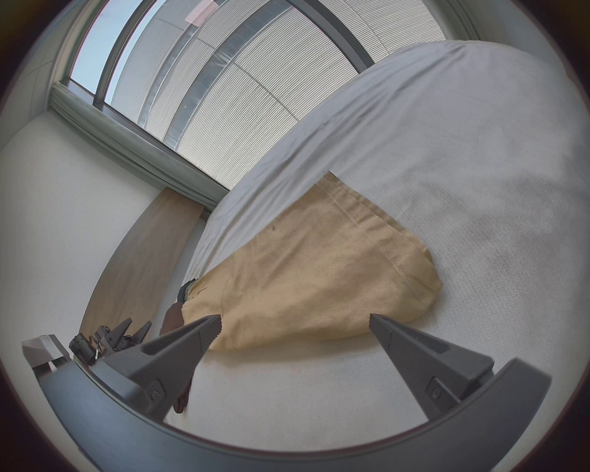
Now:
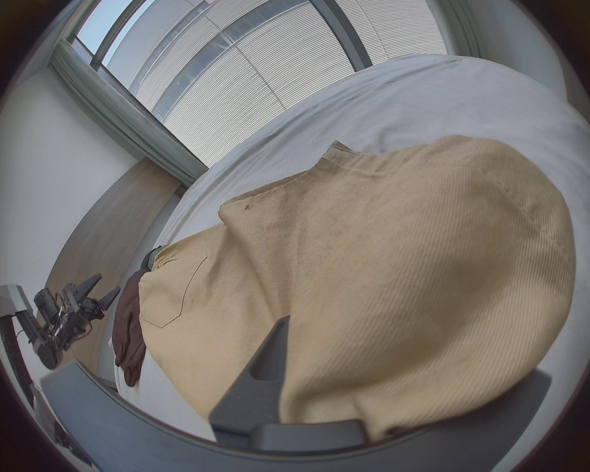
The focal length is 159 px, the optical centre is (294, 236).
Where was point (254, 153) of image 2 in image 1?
[273, 182]
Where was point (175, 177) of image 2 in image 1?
[198, 202]
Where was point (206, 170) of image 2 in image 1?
[227, 192]
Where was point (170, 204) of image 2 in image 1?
[197, 228]
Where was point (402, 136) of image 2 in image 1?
[432, 181]
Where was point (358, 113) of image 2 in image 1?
[377, 136]
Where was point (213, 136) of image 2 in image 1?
[228, 158]
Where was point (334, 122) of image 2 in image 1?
[353, 149]
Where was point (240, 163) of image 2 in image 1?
[261, 193]
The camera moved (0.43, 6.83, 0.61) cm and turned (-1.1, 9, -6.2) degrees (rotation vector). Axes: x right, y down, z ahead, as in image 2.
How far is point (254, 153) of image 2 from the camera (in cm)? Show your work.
Match in image 1: (273, 182)
Lens distortion: too large to triangulate
Depth ≈ 45.5 cm
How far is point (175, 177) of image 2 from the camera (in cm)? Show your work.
Match in image 1: (198, 202)
Lens distortion: too large to triangulate
Depth ≈ 109.5 cm
